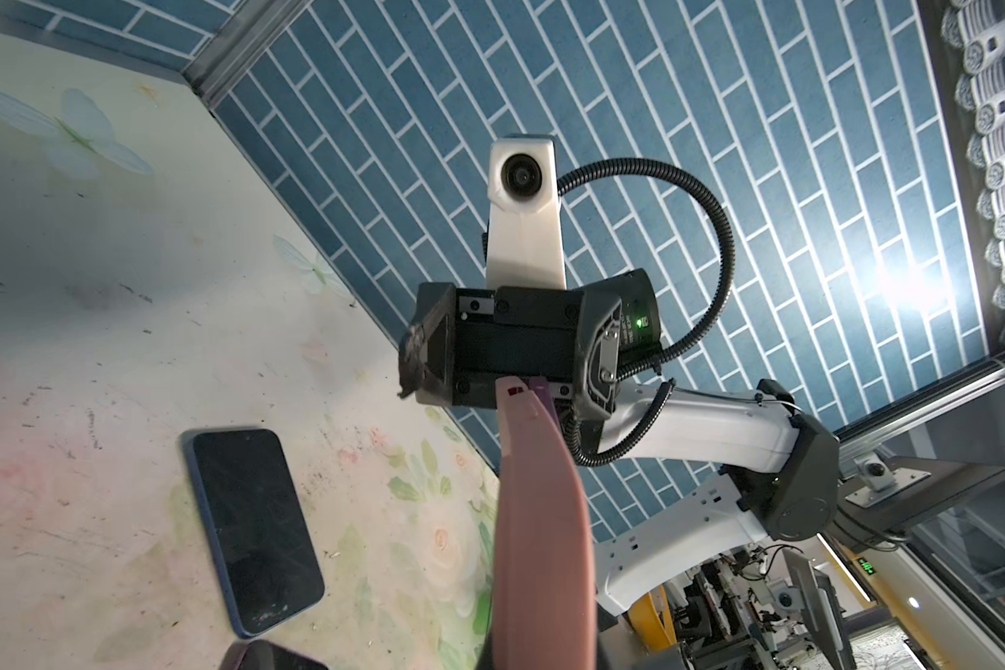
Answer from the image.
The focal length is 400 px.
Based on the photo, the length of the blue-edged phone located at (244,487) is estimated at 15 cm.
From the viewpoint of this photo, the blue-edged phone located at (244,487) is 32 cm away.
